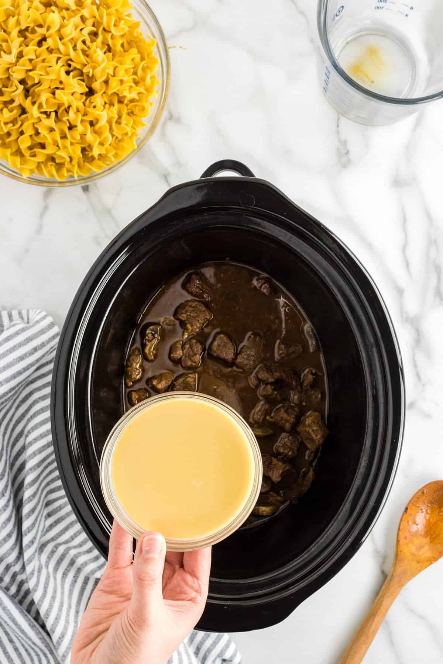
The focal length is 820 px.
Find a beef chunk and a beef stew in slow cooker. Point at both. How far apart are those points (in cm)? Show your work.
Beef chunk: pixel (312, 430), depth ≈ 63.0 cm
Beef stew in slow cooker: pixel (239, 366), depth ≈ 63.4 cm
Gap in the image plane ≈ 7.5 cm
Depth gap = 63.4 − 63.0 = 0.4 cm
Straight-line distance = √(gap in the image plane² + depth gap²) = √(7.5² + 0.4²) = 7.5 cm
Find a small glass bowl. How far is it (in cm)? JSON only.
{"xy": [131, 522], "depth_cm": 55.7}
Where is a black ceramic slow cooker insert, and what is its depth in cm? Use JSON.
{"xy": [347, 353], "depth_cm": 60.0}
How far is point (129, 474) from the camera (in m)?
0.568
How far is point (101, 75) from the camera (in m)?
0.596
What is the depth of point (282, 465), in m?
0.628
